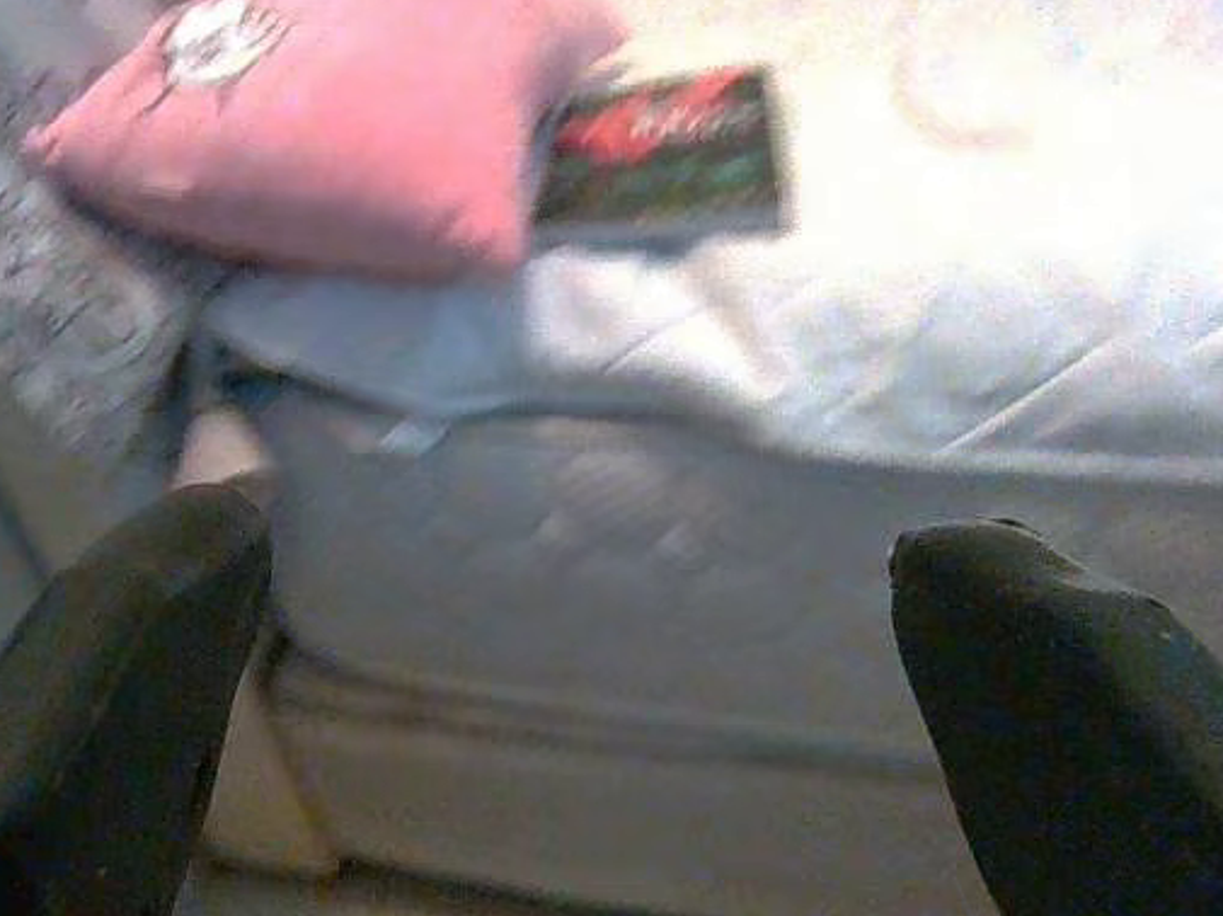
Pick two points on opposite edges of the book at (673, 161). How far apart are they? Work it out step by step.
Actual span ≈ 14.0 cm
Edge pixels: (541, 184), (778, 144)
Span in pixels = √((778 − 541)² + (184 − 144)²) = 240 px
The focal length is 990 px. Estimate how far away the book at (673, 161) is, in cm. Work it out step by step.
Distance = focal length × actual span ÷ span in pixels = 990 × 14.0 ÷ 240 = 57.8 cm
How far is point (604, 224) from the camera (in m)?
0.547
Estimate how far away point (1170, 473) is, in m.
0.450
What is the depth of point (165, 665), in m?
0.073
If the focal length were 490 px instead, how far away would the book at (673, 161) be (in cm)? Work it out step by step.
Distance = focal length × actual span ÷ span in pixels = 490 × 14.0 ÷ 240 = 28.6 cm
